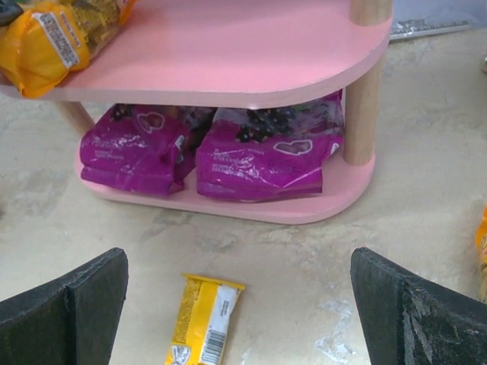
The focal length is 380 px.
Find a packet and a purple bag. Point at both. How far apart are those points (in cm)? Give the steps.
Packet: pixel (211, 294), depth ≈ 37.5 cm
Purple bag: pixel (262, 153), depth ≈ 36.7 cm
Offset in the image plane ≈ 14.6 cm
Depth offset = 37.5 − 36.7 = 0.8 cm
Total distance = √(offset in the image plane² + depth offset²) = √(14.6² + 0.8²) = 14.6 cm
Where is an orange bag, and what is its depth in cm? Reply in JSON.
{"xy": [48, 44], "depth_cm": 28.3}
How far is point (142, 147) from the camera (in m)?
0.421
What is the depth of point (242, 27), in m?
0.311
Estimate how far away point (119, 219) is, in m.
0.480
